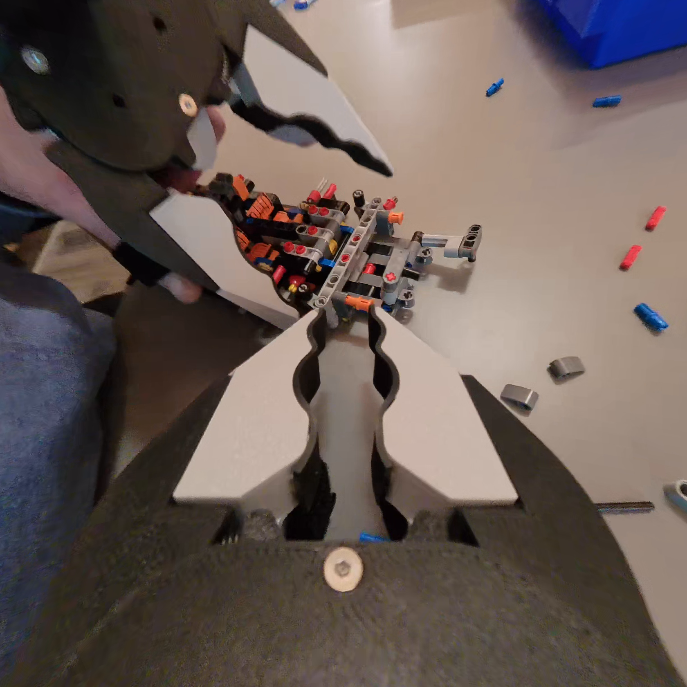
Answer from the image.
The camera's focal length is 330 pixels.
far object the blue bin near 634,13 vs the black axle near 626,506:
The blue bin.
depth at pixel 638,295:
170 mm.
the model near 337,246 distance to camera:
205 mm.
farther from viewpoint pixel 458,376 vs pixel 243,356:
Pixel 243,356.
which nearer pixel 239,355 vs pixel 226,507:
Pixel 226,507.
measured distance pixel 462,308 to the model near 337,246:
85 mm.
